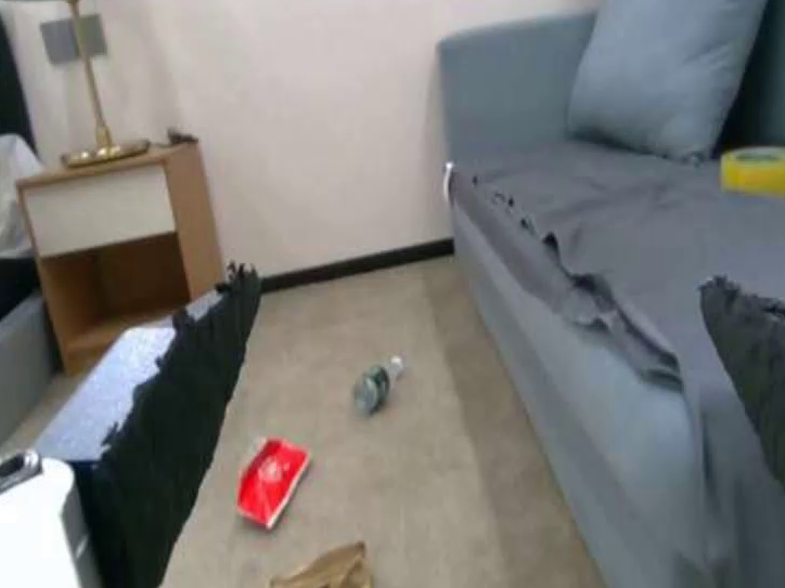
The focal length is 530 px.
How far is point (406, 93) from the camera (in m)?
1.821
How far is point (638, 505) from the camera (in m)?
0.514
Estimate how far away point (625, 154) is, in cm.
126.4
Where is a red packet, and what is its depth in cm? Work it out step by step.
Position in the image: (271, 477)
Opposite edges: (248, 518), (289, 444)
Apparent size = √((289 - 248)² + (518 - 444)²) = 85 px
True size ≈ 14.4 cm
Distance from the camera = focal length × true size / apparent size = 530 × 14.4 / 85 = 89.8 cm
